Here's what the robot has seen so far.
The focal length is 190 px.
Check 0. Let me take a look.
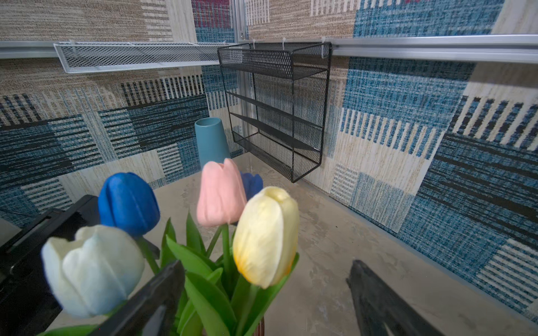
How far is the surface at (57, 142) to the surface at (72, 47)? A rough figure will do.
24 cm
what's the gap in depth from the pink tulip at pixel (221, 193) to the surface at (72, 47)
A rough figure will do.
30 cm
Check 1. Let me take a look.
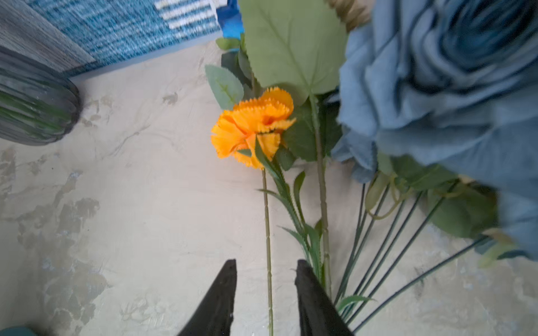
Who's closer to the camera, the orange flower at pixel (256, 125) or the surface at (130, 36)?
The orange flower at pixel (256, 125)
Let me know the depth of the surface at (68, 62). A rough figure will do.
30 cm
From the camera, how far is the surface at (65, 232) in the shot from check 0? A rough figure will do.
17 cm
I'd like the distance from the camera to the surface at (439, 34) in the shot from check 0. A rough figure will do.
32 cm
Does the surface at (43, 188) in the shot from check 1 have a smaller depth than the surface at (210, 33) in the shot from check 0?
Yes
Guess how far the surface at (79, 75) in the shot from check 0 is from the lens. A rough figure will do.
49 cm
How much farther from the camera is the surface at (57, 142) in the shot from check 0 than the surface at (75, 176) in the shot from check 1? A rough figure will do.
25 cm
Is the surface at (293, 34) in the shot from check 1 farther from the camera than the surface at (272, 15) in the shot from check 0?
No
